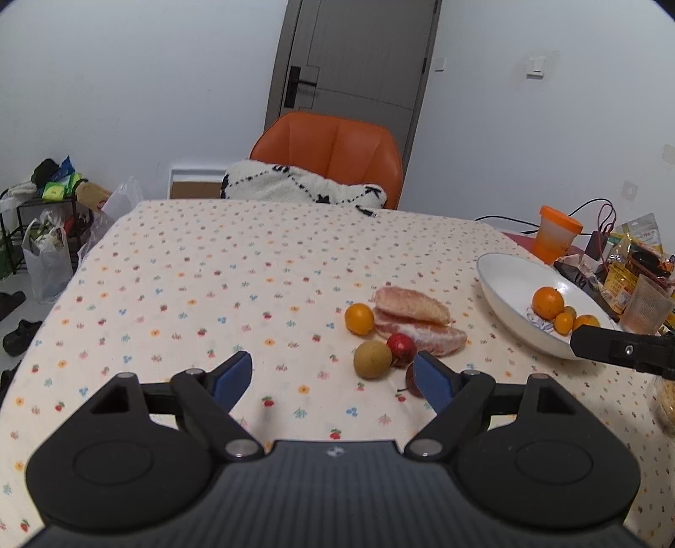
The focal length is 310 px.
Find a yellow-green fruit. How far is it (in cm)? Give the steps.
Position in the image: (373, 354)
Opposite edges: (372, 340), (372, 379)
Size in the image = 379 - 340 = 39 px
Real size ≈ 2.7 cm
Distance = focal length * real size / size in the image = 310 * 2.7 / 39 = 21.5 cm
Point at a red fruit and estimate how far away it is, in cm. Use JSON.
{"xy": [401, 347], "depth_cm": 22.4}
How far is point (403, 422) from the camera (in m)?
0.187
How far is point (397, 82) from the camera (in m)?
1.549
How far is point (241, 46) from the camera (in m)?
1.228
